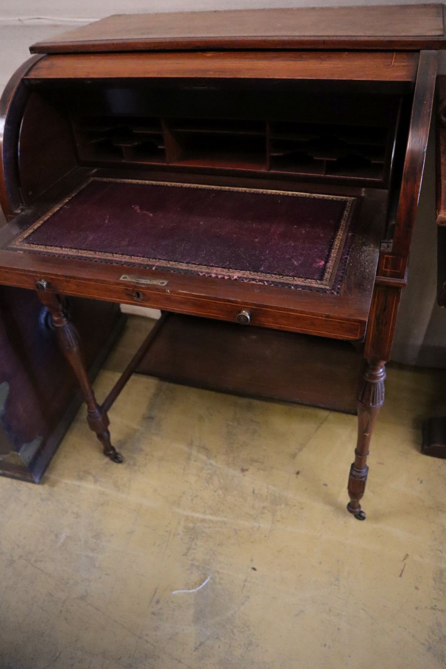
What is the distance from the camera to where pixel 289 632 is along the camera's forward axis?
4.74 feet

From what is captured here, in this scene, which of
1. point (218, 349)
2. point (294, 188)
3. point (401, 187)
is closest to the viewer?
point (401, 187)

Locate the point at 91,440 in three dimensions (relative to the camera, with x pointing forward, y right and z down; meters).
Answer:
(1.99, -0.51, 0.41)

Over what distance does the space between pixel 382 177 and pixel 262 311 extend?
0.58 metres

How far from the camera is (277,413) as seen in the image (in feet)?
6.65

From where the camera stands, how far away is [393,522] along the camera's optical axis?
1663 mm

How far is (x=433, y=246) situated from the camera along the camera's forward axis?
1.82 meters

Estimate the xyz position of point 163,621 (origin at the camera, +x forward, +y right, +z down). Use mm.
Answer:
(1488, -171, 830)

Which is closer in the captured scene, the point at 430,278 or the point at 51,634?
the point at 51,634

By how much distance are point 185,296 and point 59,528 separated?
106cm

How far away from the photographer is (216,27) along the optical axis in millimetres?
1334

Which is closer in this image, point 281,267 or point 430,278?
point 281,267

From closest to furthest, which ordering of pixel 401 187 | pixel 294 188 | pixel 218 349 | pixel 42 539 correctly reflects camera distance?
pixel 401 187, pixel 294 188, pixel 42 539, pixel 218 349

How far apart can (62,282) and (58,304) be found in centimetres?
17

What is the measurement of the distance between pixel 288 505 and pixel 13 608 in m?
0.91

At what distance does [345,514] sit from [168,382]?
0.89m

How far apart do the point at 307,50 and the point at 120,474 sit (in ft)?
4.80

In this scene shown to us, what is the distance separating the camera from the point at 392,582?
5.01ft

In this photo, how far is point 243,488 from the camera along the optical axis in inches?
70.2

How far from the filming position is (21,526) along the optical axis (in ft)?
5.71

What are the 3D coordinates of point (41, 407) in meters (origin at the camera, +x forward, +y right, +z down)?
(1.87, -0.66, 0.27)

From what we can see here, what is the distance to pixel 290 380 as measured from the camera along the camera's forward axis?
2028mm
